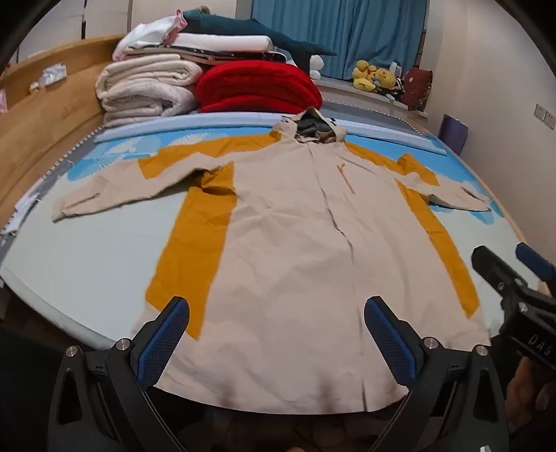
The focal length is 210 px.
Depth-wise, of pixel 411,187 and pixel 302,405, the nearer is pixel 302,405.
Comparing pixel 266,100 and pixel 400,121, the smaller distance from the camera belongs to pixel 266,100.
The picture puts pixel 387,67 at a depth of 134.3 centimeters.
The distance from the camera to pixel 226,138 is 60.5 centimeters.
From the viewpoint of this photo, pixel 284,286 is 28.6 centimeters away.
